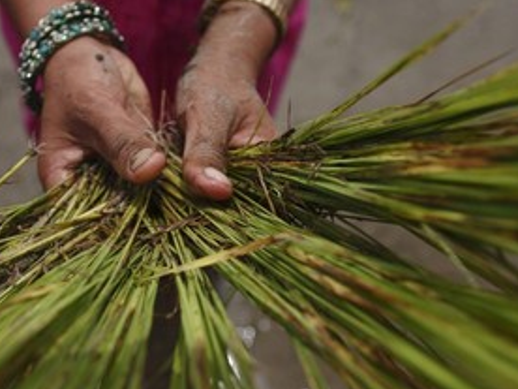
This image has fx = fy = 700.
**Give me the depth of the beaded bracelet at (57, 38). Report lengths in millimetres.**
About 525 mm.

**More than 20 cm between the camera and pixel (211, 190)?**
Yes.

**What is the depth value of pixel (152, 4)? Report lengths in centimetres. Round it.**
About 64 cm.

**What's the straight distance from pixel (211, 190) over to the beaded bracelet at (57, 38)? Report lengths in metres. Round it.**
About 0.18 m.

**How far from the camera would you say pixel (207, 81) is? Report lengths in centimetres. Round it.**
About 50 cm.

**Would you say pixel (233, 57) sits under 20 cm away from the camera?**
No.

